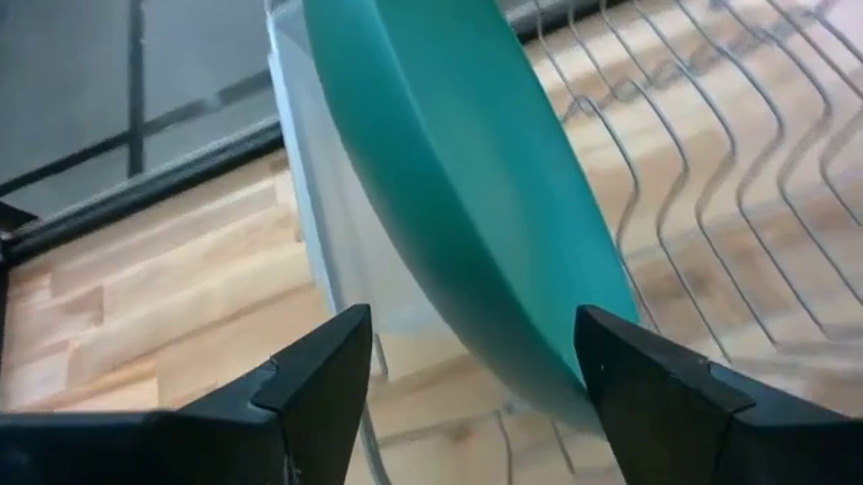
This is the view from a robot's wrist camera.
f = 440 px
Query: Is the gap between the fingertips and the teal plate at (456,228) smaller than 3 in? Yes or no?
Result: yes
